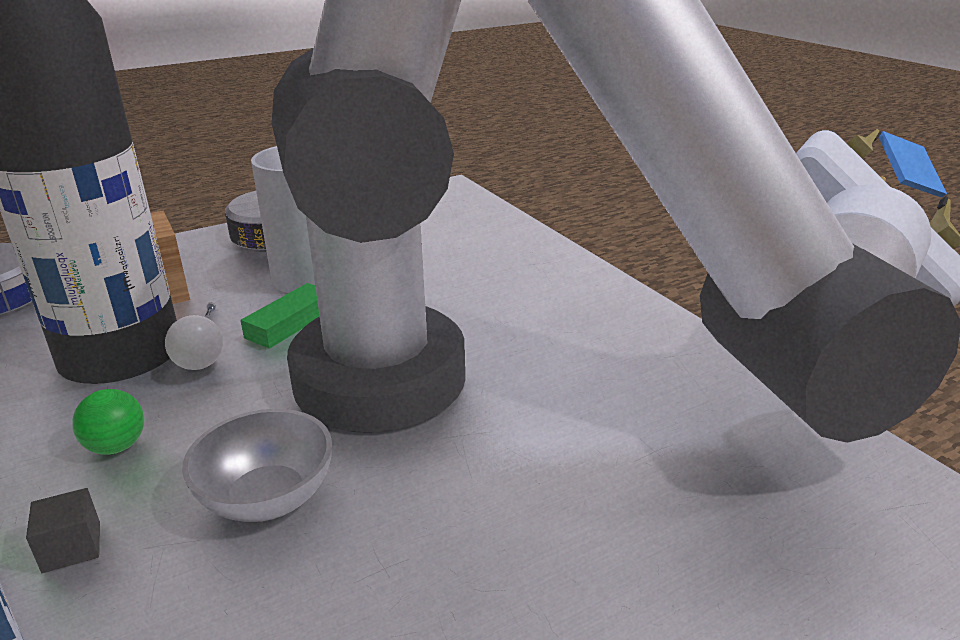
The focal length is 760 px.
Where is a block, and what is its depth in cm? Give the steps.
Position in the image: (63, 530)
Edges: (53, 496), (72, 564)
Size in pixels = sqrt((72 - 53)^2 + (564 - 496)^2) = 71 px
Actual size: about 3.6 cm
Distance = focal length * actual size / size in pixels = 760 * 3.6 / 71 = 38.5 cm
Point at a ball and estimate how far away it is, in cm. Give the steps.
Position in the image: (194, 342)
Edges: (165, 342), (222, 342)
Size in pixels = 222 - 165 = 57 px
Actual size: about 3.8 cm
Distance = focal length * actual size / size in pixels = 760 * 3.8 / 57 = 50.7 cm
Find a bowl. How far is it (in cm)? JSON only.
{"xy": [258, 464], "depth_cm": 45.4}
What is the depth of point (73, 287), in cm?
50.1
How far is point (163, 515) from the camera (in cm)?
42.6
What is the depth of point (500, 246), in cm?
72.8
